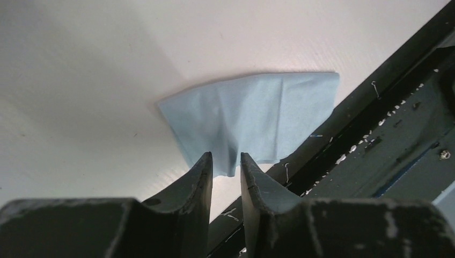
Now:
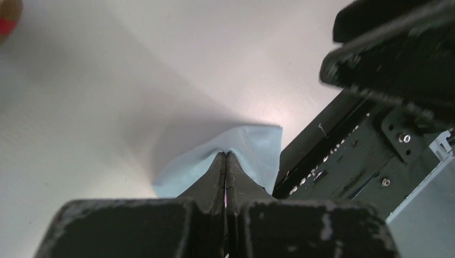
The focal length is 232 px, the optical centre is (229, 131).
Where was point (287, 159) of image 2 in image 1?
[331, 123]
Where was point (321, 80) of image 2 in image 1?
moved
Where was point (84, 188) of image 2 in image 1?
[77, 144]
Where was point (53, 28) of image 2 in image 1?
out of view
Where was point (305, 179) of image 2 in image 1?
[356, 146]
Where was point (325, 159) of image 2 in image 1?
[381, 123]
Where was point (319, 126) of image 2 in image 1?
[372, 84]
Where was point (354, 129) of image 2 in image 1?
[418, 88]
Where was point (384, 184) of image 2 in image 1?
[443, 156]
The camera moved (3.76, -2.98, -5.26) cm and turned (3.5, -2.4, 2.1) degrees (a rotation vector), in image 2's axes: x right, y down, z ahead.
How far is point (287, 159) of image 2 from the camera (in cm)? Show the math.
Same point in image 1: (331, 123)
Lens distortion: small
Corrected for the turn = (331, 123) rotated by (-3.5, 2.4, -2.1) degrees = (343, 133)
Disparity in x = 343 − 287 = 56 px
Pixels from centre = 343 − 229 = 114 px
Depth = (focal length × move right − pixels from centre × move ahead) / disparity = (232 × 3.76 − 114 × (-5.26)) / 56 = (872.32 − (-599.64)) / 56 = 1471.96 / 56 = 26.3 cm
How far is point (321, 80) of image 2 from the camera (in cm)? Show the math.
Same point in image 1: it moved, so can't triangulate
Depth by eye ≈ 8.9 cm
